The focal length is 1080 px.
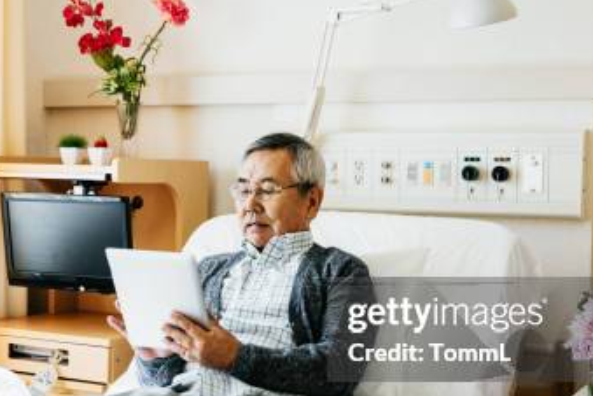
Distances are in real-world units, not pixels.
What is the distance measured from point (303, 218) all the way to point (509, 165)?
0.69 m

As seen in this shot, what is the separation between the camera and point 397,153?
289 centimetres

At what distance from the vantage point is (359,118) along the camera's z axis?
3.00 metres

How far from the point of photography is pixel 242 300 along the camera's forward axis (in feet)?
7.58

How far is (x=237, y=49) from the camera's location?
3174mm

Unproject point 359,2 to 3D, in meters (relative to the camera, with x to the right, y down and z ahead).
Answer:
(0.17, -0.54, 3.03)

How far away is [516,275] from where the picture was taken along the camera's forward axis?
2.51 m

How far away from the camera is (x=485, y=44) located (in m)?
2.88

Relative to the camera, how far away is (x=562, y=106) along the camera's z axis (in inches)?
110

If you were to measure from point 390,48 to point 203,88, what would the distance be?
57 centimetres

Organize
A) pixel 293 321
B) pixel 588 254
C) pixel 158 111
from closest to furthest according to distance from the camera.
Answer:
1. pixel 293 321
2. pixel 588 254
3. pixel 158 111

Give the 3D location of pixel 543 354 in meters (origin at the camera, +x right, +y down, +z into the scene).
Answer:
(0.61, 0.39, 2.74)

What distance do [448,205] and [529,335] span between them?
0.39 meters

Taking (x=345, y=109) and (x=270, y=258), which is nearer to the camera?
(x=270, y=258)

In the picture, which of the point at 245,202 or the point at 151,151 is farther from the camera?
the point at 151,151

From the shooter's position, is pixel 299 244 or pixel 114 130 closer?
pixel 299 244

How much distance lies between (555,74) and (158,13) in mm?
1215

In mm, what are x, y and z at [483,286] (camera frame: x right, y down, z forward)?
(423, 200, 2483)

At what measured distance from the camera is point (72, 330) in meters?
2.96

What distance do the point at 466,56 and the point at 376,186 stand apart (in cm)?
41

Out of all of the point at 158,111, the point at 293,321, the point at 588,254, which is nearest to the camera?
the point at 293,321

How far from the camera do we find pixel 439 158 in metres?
2.84

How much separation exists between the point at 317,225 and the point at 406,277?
0.33m
